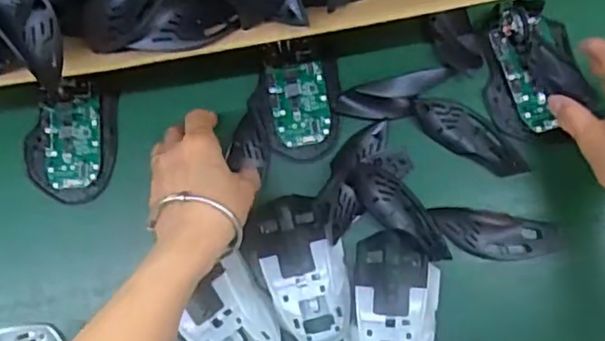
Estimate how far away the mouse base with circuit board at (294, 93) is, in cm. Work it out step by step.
Opposite edges: (294, 40), (294, 160)
Actual span: about 9.8 cm
Apparent span = 160 - 40 = 120 px
Focal length: about 640 px
Depth = focal length * actual span / apparent span = 640 * 9.8 / 120 = 52.3 cm
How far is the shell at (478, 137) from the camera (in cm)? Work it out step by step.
Opposite edges: (414, 101), (526, 171)
Actual span: about 10.4 cm
Apparent span = sqrt((526 - 414)^2 + (171 - 101)^2) = 132 px
Depth = focal length * actual span / apparent span = 640 * 10.4 / 132 = 50.4 cm
